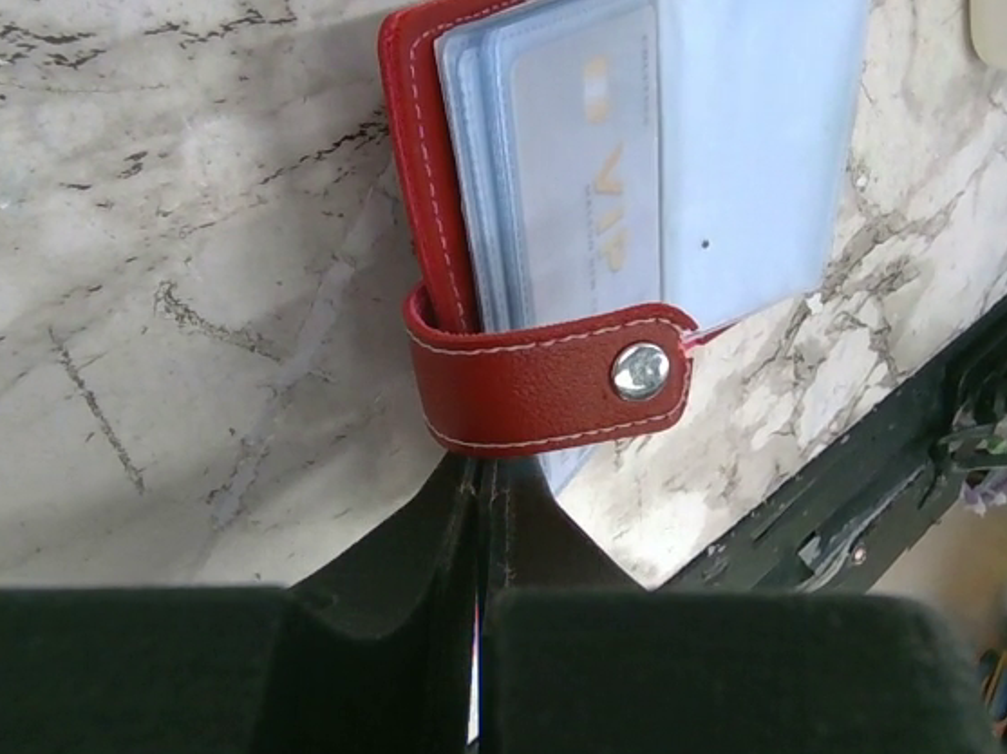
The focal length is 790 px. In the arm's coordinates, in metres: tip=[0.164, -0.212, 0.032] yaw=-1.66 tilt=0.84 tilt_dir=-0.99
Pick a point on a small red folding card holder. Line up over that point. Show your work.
Small red folding card holder: pixel (516, 387)
Going straight down, the gripper lands at: (414, 408)
Error right in the image ≈ -0.013 m, ignoring height (the point only appears right of the landing spot because of the viewpoint)
Error up in the image ≈ 0.026 m
Image right, in the arm's axes = (cos(yaw), sin(yaw)) = (cos(-1.66), sin(-1.66)) = (-0.089, -0.996)
Image up, in the arm's axes = (-sin(yaw), cos(yaw)) = (0.996, -0.089)
Move = error right * image right + error up * image up = -0.013 * (-0.089, -0.996) + 0.026 * (0.996, -0.089) = (0.027, 0.011) m
Goal = tip + move = (0.164, -0.212) + (0.027, 0.011) = (0.191, -0.201) m
Distance to move = sqrt(0.027^2 + 0.011^2) = 0.029 m
Lined up before moving (within 0.02 m)? 0.029 >= 0.02, so no
